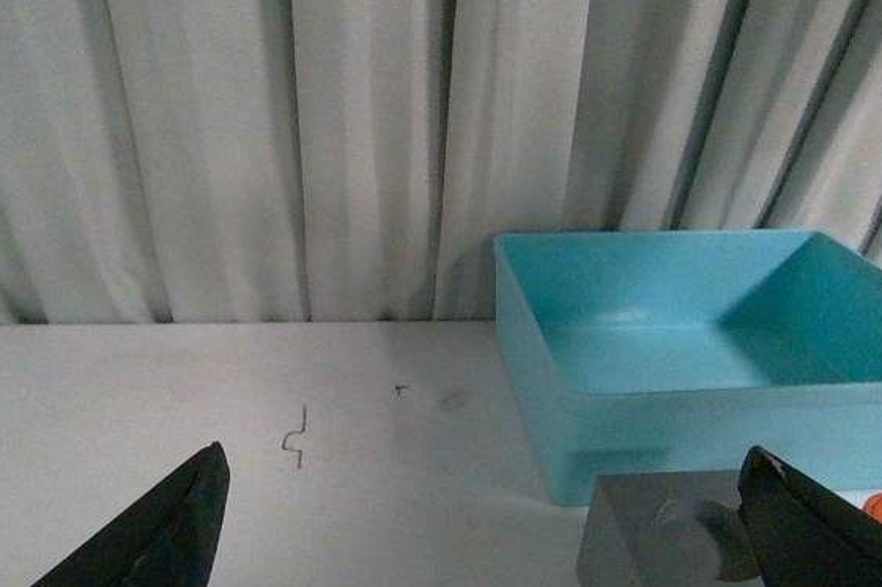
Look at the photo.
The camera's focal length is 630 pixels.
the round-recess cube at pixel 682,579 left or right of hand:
right
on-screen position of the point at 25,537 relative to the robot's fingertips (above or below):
below
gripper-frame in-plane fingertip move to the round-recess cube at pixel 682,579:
11.4 cm right, then 17.5 cm down
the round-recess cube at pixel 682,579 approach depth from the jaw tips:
11.0 cm
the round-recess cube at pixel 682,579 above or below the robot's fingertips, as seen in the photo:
below
